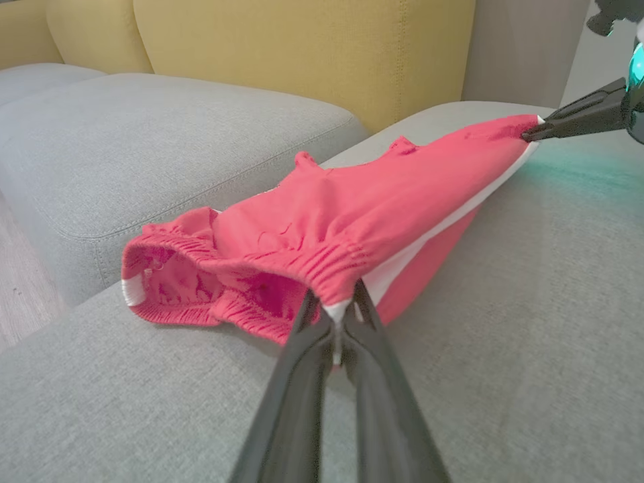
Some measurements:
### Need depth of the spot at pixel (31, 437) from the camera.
About 0.156 m

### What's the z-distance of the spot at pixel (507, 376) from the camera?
About 0.155 m

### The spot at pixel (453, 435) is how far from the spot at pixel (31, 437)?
About 0.203 m

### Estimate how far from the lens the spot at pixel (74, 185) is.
About 0.463 m

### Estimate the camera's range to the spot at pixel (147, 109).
About 0.670 m

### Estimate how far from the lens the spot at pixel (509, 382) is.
About 0.152 m

